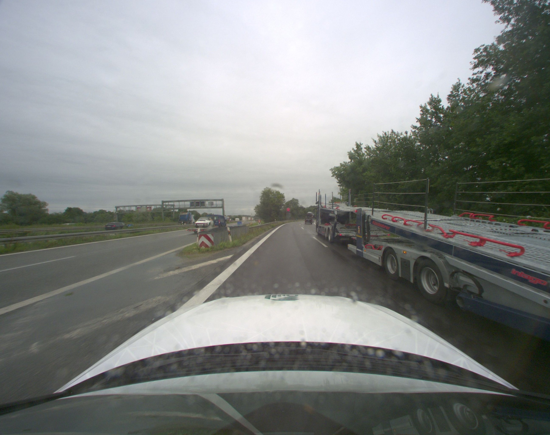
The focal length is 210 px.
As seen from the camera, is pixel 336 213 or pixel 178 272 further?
pixel 336 213

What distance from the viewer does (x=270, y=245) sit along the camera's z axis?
11.6 metres

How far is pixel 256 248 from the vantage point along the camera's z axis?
10301mm

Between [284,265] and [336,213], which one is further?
[336,213]

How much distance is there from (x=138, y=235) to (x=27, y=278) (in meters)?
17.5

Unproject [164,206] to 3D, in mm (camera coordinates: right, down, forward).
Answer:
(-39410, -3452, 71099)

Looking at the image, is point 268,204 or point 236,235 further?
point 268,204

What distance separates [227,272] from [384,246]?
4494mm

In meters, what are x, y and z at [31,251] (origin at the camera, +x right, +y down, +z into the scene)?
(-13.29, 1.87, 11.05)

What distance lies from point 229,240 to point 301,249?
4.71 metres

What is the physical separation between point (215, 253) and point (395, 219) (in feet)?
24.0

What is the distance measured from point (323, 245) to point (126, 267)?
8.86m

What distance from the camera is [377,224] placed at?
597 centimetres

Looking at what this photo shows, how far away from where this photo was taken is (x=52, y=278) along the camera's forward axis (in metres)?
5.73

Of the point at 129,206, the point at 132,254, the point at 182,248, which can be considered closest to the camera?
the point at 132,254

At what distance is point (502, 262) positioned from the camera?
2448mm

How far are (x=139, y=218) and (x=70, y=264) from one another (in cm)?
5348

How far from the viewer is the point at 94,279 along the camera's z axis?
217 inches

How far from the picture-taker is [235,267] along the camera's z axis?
645cm

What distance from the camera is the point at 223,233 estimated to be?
11.6 meters

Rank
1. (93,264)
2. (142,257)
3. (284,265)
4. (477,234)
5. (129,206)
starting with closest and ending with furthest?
(477,234) → (284,265) → (93,264) → (142,257) → (129,206)

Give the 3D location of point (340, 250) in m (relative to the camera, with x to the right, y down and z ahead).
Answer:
(2.99, 1.63, 9.98)

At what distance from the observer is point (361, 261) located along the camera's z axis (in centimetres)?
726
